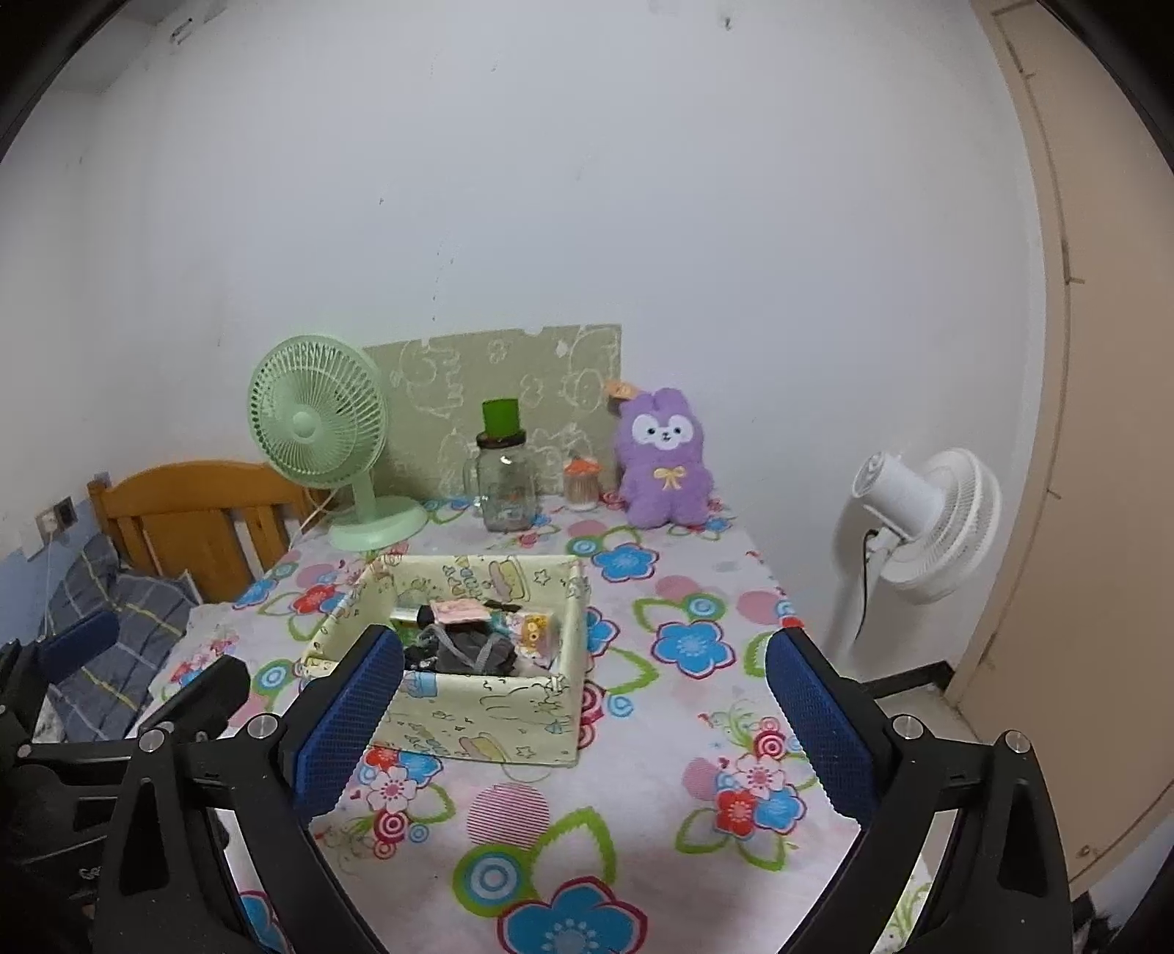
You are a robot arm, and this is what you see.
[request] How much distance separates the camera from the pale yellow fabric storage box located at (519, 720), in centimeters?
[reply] 26.5cm or so.
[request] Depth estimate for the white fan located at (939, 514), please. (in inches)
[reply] Approximately 22.8in.
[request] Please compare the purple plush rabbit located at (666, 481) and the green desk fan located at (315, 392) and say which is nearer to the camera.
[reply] The green desk fan is nearer the lens.
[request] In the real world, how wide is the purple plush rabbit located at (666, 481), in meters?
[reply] It's about 0.124m across.
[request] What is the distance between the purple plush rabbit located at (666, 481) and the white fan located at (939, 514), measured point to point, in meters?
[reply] It's about 0.478m.
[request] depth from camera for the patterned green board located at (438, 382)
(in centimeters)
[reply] The camera is 71.0cm from the patterned green board located at (438, 382).
